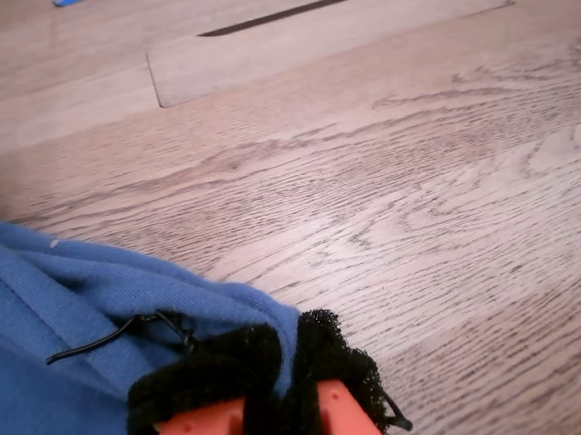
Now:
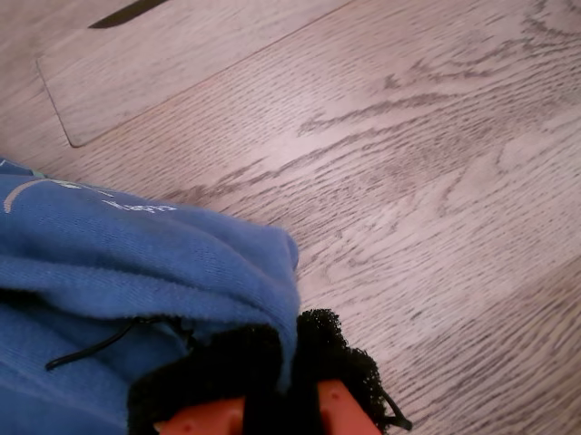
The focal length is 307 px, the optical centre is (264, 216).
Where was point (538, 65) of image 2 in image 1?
out of view
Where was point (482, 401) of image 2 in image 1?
out of view
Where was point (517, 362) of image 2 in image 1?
out of view
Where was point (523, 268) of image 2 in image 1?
out of view
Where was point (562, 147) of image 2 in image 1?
out of view
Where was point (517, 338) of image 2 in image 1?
out of view
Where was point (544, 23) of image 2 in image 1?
out of view
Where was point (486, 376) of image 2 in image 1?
out of view
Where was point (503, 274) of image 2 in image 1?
out of view
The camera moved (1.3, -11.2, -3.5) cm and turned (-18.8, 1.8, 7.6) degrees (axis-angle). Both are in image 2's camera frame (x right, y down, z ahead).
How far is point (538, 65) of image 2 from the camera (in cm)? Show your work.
Same point in image 1: out of view, so can't triangulate
Estimated depth ≈ 16.1 cm
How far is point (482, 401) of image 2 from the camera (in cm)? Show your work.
Same point in image 1: out of view, so can't triangulate
Estimated depth ≈ 15.3 cm
